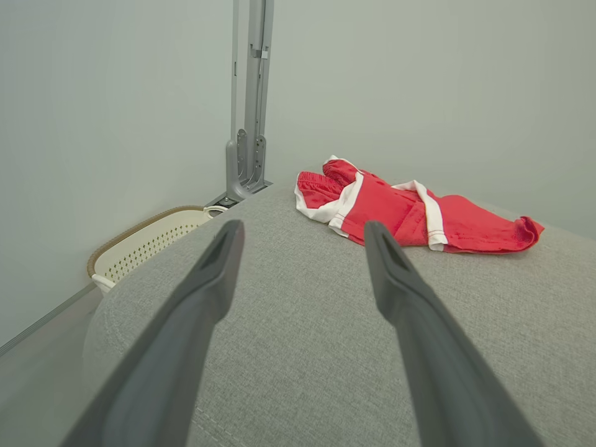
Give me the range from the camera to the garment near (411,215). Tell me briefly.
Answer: It's roughly 13.3 inches from the lens.
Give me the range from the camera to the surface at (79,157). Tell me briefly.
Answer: It's roughly 17.8 inches from the lens.
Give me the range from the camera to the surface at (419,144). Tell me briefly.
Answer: It's roughly 29.3 inches from the lens.
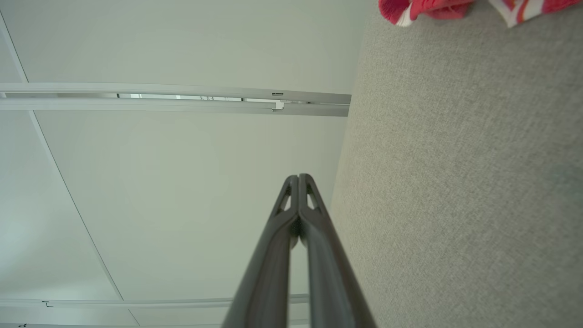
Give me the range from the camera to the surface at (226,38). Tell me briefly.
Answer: It's roughly 22.7 inches from the lens.
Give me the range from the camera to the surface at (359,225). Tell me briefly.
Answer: It's roughly 11.9 inches from the lens.
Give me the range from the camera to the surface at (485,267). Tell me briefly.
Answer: It's roughly 5.0 inches from the lens.
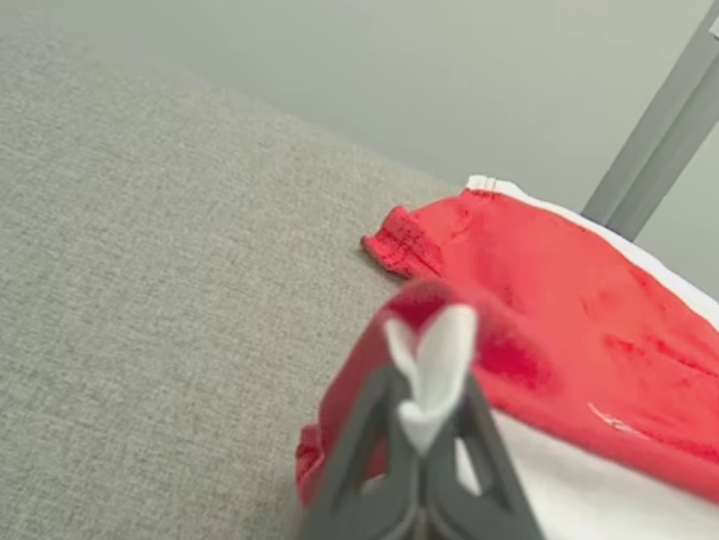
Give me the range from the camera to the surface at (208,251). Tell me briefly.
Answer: It's roughly 11.8 inches from the lens.
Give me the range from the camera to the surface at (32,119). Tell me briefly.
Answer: It's roughly 13.0 inches from the lens.
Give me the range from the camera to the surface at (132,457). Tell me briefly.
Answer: It's roughly 8.4 inches from the lens.
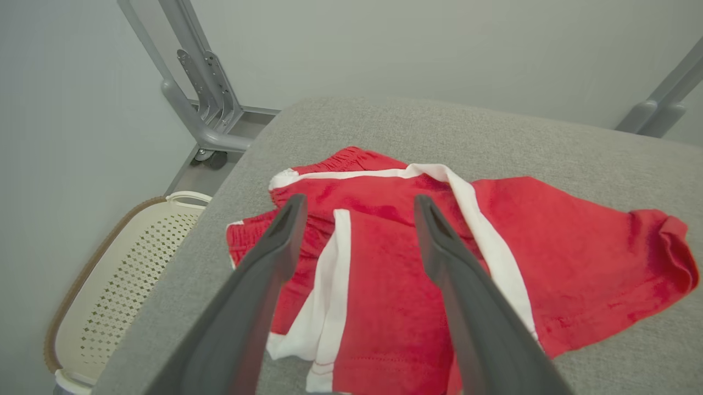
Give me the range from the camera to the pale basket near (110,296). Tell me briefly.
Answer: It's roughly 15.6 inches from the lens.
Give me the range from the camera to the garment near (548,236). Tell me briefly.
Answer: It's roughly 6.2 inches from the lens.
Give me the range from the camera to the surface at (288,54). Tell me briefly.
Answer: It's roughly 21.7 inches from the lens.
